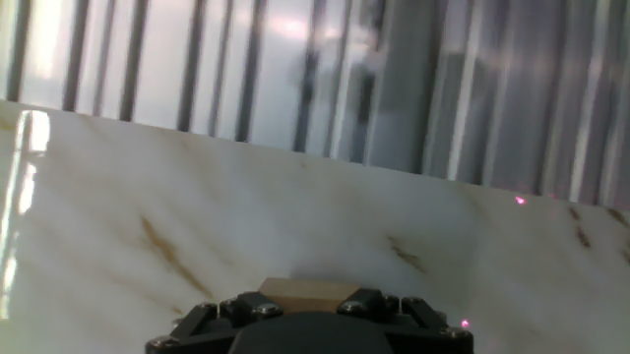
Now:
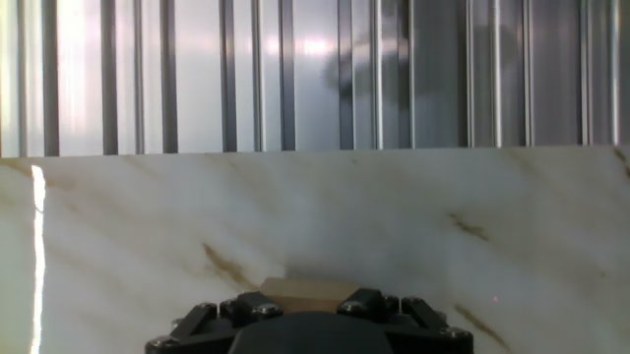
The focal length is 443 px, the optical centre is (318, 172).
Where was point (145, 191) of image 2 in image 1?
[93, 152]
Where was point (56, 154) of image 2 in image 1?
[16, 100]
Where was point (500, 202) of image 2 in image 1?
[438, 233]
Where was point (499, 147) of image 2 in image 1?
[453, 179]
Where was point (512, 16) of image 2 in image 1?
[492, 48]
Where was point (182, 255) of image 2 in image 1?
[118, 221]
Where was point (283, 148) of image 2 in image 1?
[238, 138]
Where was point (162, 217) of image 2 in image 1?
[106, 181]
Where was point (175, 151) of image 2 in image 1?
[131, 120]
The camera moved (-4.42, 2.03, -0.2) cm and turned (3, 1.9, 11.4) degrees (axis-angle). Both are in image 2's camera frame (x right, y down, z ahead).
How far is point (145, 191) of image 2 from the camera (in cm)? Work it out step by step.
In image 1: (93, 152)
Lens distortion: small
With the camera's turn undone = (93, 152) rotated by (-3, -1.9, -11.4) degrees = (77, 222)
Shift in x = 77 - 145 = -68 px
Pixels from centre = 77 - 318 = -241 px
Depth = (focal length · move right - pixels from centre · move ahead) / shift = (443 · (-4.42) - (-241) · (-0.2)) / (-68) = (-1958.06 - 48.2) / (-68) = -2006.26 / (-68) = 29.5 cm
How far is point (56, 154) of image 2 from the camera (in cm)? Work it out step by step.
In image 1: (16, 100)
Lens distortion: small
With the camera's turn undone = (16, 100) rotated by (-3, -1.9, -11.4) degrees = (-11, 186)
Shift in x = -11 - 56 = -67 px
Pixels from centre = -11 - 318 = -329 px
Depth = (focal length · move right - pixels from centre · move ahead) / shift = (443 · (-4.42) - (-329) · (-0.2)) / (-67) = (-1958.06 - 65.8) / (-67) = -2023.86 / (-67) = 30.2 cm
